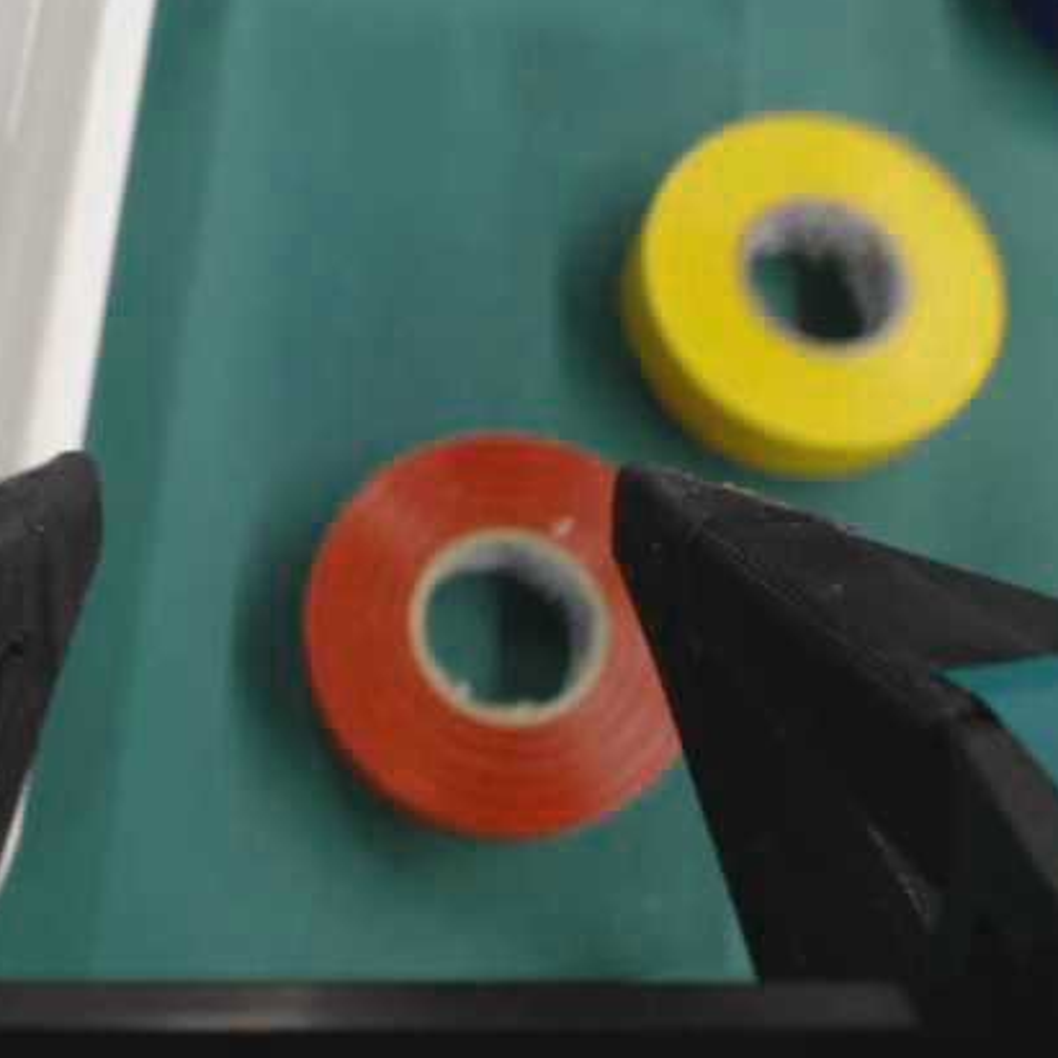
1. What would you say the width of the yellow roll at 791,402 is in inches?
approx. 2.9 inches
